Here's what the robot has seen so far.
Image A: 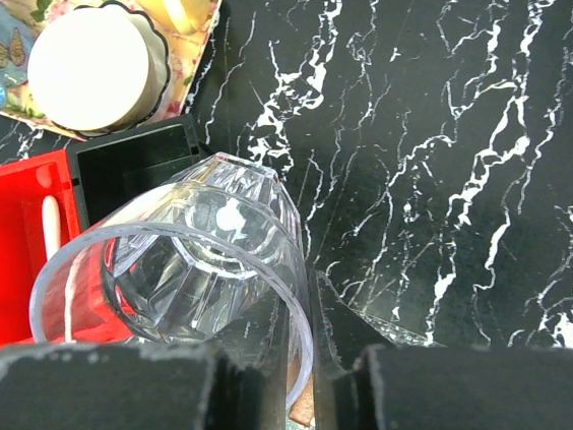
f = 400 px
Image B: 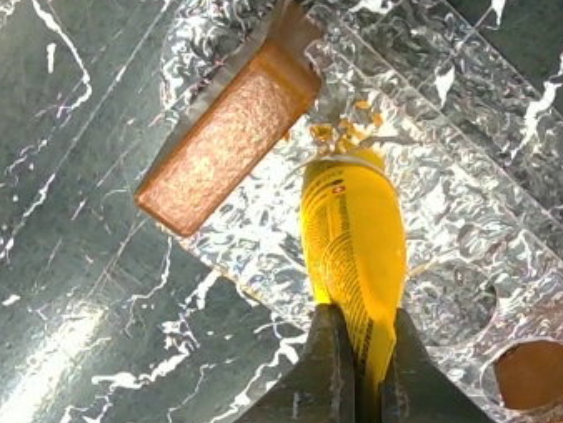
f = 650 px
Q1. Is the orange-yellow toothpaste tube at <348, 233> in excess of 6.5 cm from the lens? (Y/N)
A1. Y

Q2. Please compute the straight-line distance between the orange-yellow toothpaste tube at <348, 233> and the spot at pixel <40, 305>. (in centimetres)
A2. Approx. 20.2 cm

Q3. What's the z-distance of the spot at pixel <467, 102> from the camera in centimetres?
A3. Approx. 24.6 cm

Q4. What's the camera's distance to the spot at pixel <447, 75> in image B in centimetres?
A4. Approx. 24.2 cm

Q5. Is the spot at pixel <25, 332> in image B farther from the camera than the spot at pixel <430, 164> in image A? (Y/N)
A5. N

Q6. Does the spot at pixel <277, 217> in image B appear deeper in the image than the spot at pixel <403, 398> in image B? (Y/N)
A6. Y

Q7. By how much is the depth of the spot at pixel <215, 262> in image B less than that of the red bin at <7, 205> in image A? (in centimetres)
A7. 23.1 cm

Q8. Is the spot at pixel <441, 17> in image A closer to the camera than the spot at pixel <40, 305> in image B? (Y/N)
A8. N

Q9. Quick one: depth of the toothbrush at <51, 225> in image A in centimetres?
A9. Approx. 42.5 cm

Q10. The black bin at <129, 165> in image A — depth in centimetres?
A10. Approx. 41.9 cm

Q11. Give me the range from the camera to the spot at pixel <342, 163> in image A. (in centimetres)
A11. Approx. 41.4 cm

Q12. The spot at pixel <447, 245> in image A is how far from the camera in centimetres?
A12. Approx. 38.9 cm

